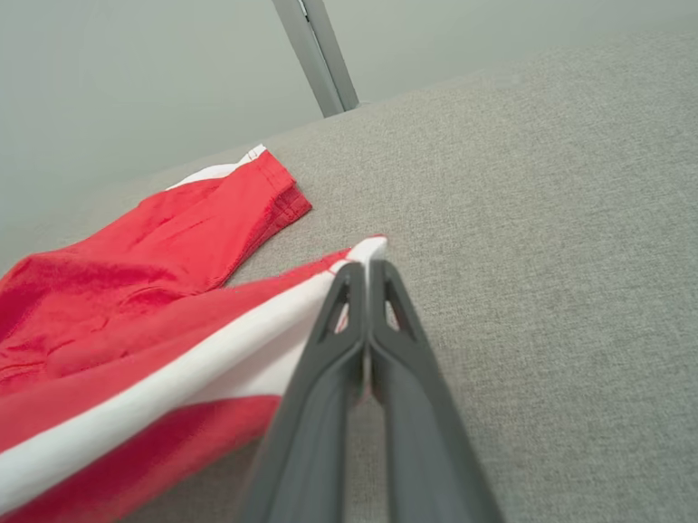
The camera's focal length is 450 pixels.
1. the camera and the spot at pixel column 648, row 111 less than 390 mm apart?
Yes.
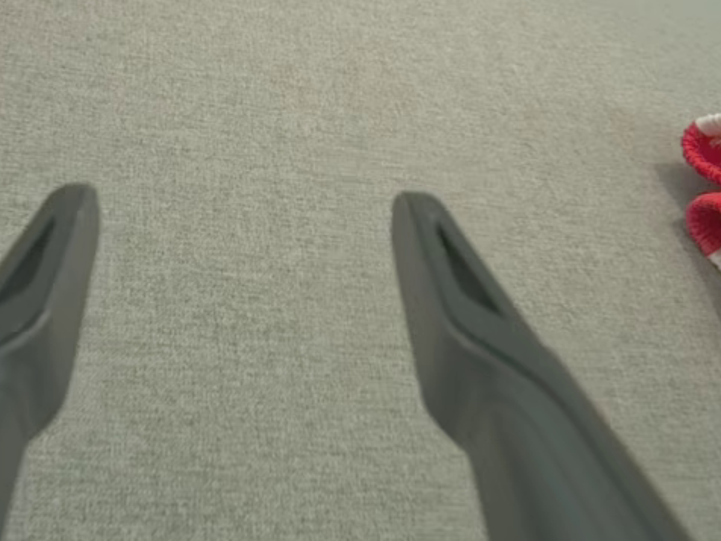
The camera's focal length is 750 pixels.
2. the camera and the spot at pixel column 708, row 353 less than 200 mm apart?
No.
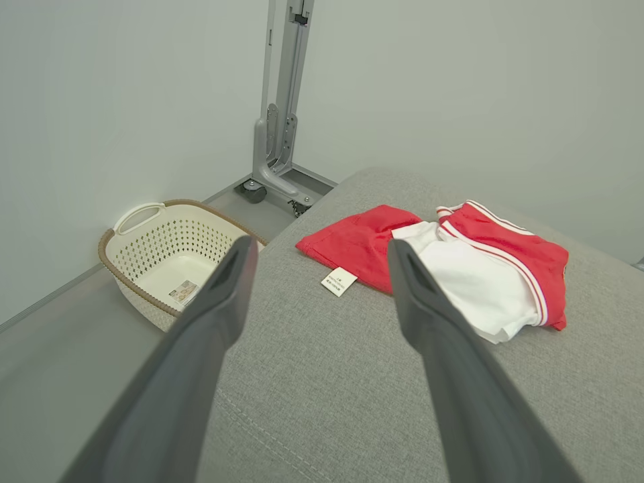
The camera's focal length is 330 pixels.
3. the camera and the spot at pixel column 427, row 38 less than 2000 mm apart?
Yes.
